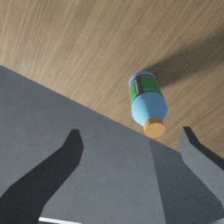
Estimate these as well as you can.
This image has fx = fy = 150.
distance from fingertips to the bottle: 107 mm
